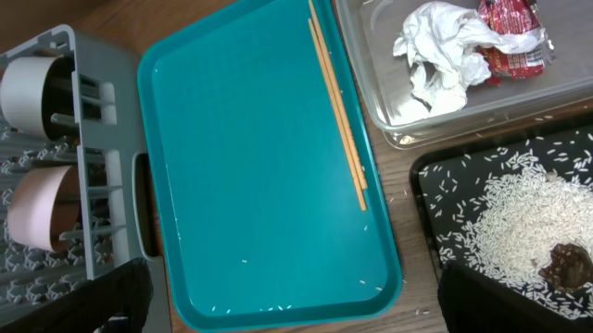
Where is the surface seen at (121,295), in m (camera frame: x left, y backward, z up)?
(0.046, -0.079, -0.035)

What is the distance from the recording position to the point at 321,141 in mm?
360

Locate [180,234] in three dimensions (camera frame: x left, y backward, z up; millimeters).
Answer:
(161, -425, -98)

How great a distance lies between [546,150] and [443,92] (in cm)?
10.9

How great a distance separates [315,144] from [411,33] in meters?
0.155

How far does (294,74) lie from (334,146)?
10.6 cm

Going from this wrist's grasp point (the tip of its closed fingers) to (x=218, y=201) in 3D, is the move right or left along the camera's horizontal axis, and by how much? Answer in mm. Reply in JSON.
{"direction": "left", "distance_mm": 102}

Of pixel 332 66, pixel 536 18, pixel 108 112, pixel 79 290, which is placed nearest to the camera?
pixel 79 290

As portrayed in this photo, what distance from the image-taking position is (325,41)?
36.3 cm

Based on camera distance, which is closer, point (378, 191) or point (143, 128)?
point (378, 191)

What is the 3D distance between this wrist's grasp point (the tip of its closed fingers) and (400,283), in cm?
25.5

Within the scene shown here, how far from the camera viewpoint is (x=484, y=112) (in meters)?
0.224

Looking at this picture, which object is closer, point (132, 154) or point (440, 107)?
point (440, 107)

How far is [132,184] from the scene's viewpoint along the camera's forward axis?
0.415m

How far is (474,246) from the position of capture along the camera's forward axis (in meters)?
0.298

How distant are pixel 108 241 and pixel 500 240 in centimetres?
44.4

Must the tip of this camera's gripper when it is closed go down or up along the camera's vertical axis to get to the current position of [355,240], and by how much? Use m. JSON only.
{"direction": "down", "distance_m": 0.051}

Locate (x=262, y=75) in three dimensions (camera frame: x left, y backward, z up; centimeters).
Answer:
(4.1, -39.3, 11.7)

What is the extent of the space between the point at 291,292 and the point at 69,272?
0.373 m

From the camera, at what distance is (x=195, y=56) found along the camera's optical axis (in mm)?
431

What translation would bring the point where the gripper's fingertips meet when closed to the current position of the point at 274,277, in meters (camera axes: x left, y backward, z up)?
(0.024, -0.277, -0.104)

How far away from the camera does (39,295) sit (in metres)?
0.483

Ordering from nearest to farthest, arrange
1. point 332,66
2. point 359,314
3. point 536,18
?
1. point 536,18
2. point 359,314
3. point 332,66

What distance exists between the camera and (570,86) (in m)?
0.204

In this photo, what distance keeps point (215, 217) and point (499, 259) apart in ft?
1.075

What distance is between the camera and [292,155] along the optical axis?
14.65 inches

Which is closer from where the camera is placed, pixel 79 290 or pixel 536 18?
pixel 79 290
